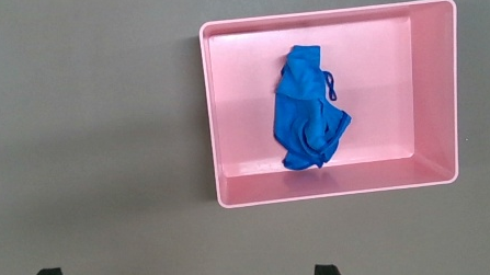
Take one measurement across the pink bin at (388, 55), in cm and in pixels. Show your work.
Physical size: about 33.5 cm
Endpoints: (210, 115), (455, 90)
Size in pixels = sqrt((455 - 210)^2 + (115 - 90)^2) = 246 px
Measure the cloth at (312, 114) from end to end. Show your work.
Physical size: about 17.3 cm
Endpoints: (312, 46), (312, 164)
Size in pixels = 164 - 46 = 118 px
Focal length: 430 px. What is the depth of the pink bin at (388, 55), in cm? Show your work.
Depth = focal length * physical size / size in pixels = 430 * 33.5 / 246 = 58.6 cm
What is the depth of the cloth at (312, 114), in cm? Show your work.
Depth = focal length * physical size / size in pixels = 430 * 17.3 / 118 = 63.0 cm
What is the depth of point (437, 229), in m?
0.675
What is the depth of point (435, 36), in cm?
56.8
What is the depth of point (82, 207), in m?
0.654
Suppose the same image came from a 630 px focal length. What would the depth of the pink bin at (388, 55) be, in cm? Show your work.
Depth = focal length * physical size / size in pixels = 630 * 33.5 / 246 = 85.8 cm
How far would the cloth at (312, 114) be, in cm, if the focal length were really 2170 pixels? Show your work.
Depth = focal length * physical size / size in pixels = 2170 * 17.3 / 118 = 318.1 cm
